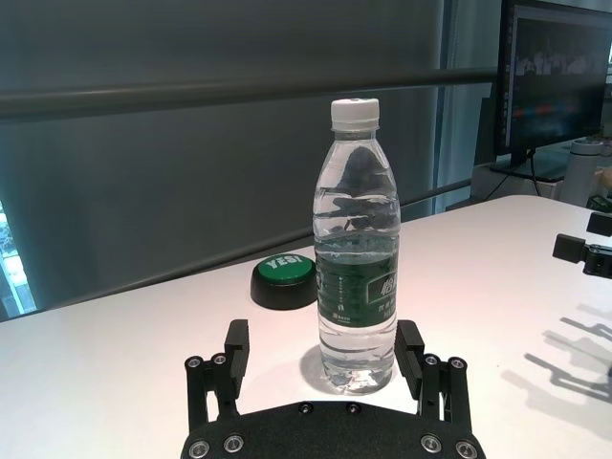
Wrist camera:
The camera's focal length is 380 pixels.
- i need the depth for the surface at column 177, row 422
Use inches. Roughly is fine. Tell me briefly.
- The surface at column 177, row 422 is at a depth of 11 in.
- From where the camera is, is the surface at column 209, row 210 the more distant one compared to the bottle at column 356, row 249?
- yes
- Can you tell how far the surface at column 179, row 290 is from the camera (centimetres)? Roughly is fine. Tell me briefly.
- The distance between the lens and the surface at column 179, row 290 is 48 cm.
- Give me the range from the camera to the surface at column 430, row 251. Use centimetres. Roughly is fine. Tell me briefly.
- From the lens, the surface at column 430, row 251 is about 55 cm away.
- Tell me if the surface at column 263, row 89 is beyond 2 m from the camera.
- no
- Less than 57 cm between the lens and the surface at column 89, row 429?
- yes
